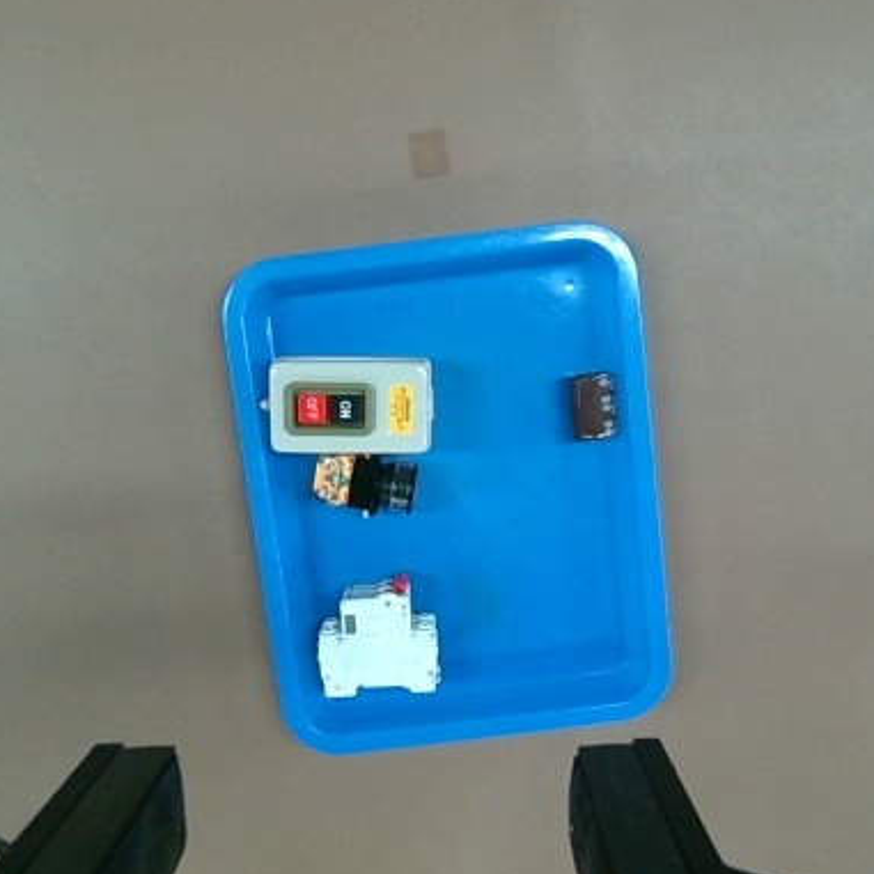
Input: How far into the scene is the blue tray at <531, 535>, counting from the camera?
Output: The depth is 612 mm.
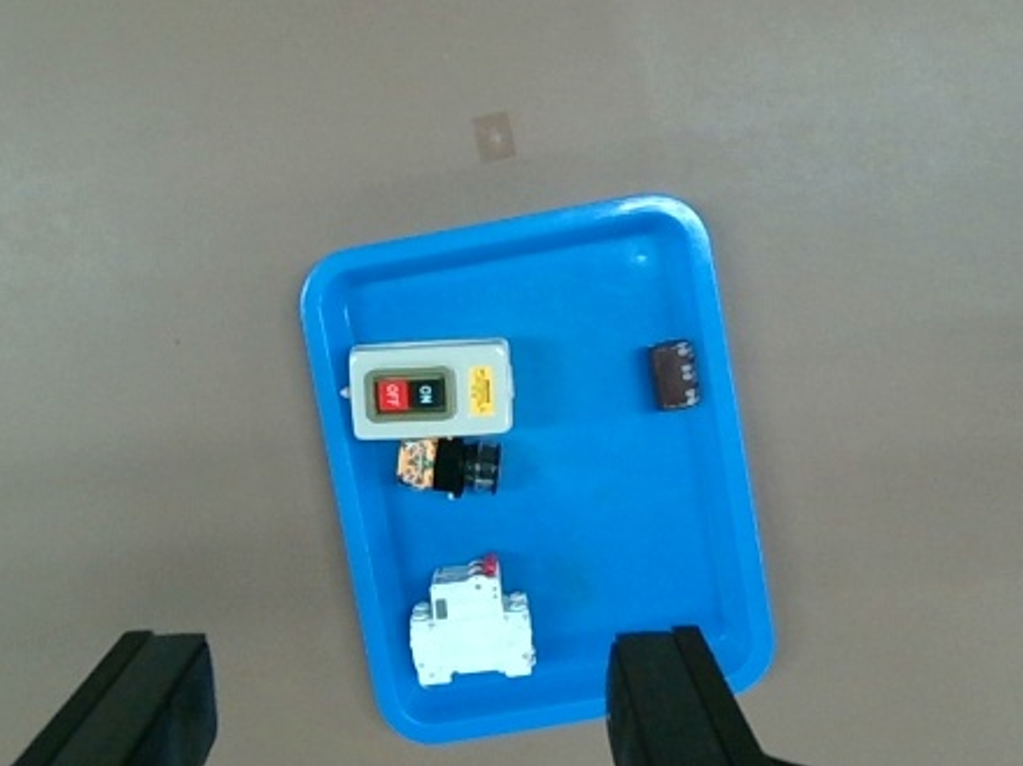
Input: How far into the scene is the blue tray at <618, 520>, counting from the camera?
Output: The depth is 612 mm.
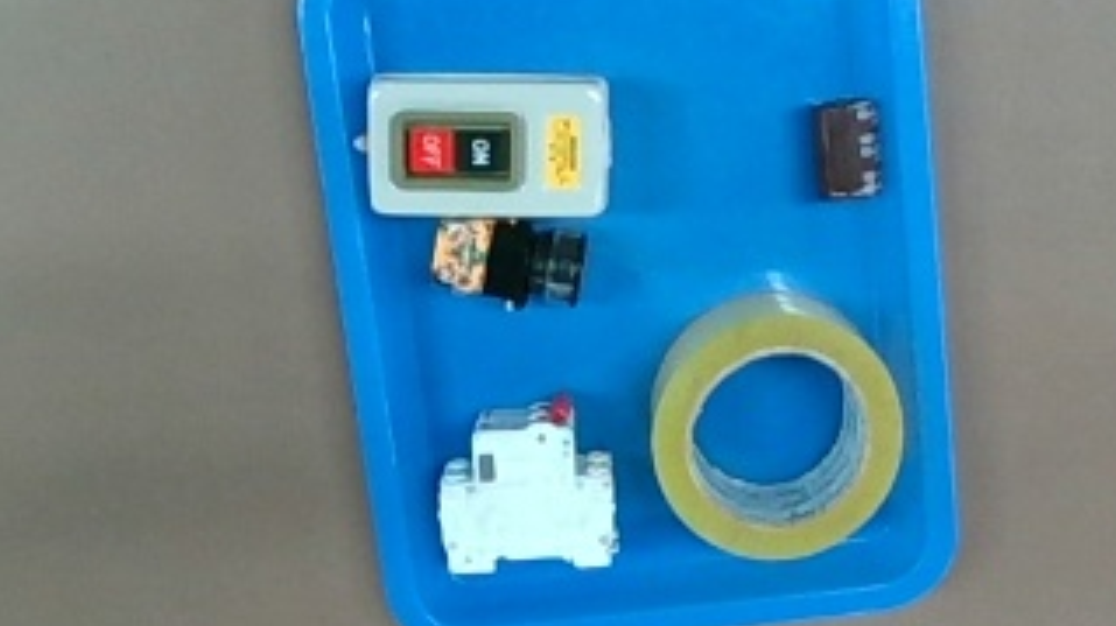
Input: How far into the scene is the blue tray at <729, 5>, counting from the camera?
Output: The depth is 603 mm.
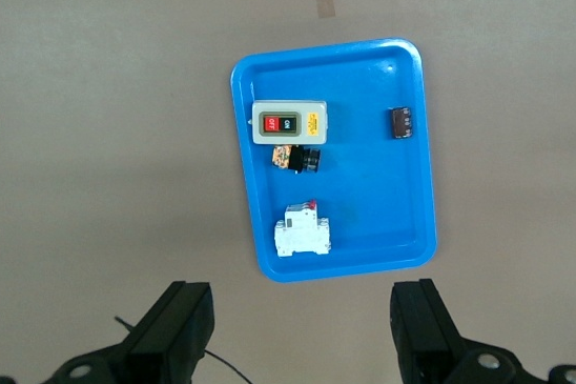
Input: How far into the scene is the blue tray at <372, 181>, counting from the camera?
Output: The depth is 611 mm.
